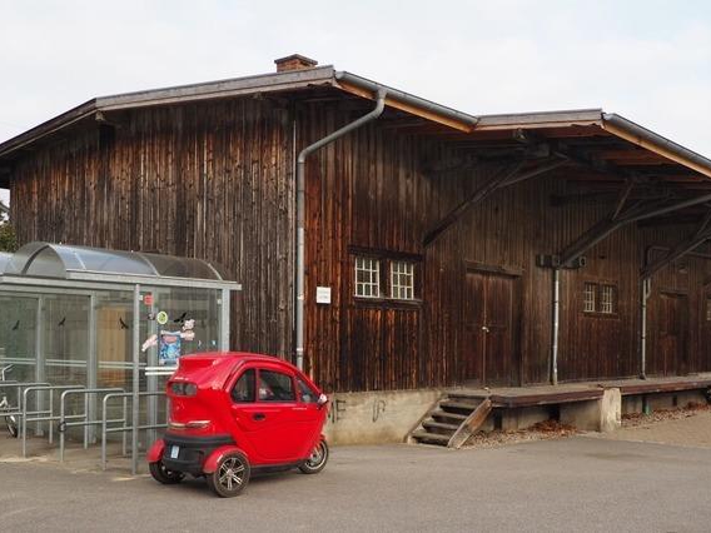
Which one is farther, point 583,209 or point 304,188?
point 583,209

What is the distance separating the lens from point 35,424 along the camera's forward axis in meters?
14.8

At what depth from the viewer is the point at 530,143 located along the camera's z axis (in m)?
15.5

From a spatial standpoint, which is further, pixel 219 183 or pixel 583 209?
pixel 583 209

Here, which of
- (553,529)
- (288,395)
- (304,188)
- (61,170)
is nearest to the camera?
(553,529)

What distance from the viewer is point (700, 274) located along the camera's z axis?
28.3 meters

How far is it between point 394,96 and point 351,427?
5.24 metres

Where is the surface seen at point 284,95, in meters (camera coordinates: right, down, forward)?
(-1.08, -2.61, 13.74)

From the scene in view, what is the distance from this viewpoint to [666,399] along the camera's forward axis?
76.7ft

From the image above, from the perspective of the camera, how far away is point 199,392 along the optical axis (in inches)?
376

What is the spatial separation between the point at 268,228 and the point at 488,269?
19.0ft

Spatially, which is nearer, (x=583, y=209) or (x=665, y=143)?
(x=665, y=143)

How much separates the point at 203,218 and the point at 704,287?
19154mm

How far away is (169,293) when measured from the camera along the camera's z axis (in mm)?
12191

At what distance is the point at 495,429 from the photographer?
16996 millimetres

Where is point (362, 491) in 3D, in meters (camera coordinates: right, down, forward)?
(0.08, 2.52, 10.09)

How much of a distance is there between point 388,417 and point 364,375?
893mm

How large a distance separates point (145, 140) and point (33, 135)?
111 inches

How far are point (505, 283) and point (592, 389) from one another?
110 inches

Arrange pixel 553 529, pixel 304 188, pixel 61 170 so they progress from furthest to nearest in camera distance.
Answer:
pixel 61 170 > pixel 304 188 > pixel 553 529

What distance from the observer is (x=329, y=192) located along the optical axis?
14383 mm

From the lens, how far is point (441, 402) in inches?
645

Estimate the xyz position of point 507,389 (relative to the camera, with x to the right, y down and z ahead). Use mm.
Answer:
(3003, 2435, 17793)
